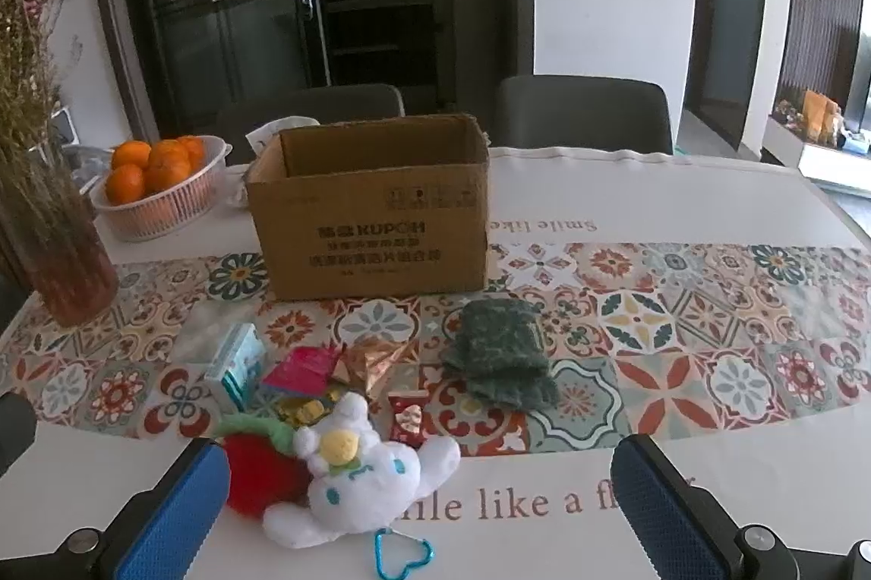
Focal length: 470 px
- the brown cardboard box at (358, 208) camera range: 43.2 centimetres
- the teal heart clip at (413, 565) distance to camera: 29.6 centimetres
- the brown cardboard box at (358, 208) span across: 22.7 centimetres
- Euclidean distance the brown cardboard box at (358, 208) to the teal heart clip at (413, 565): 31.1 centimetres
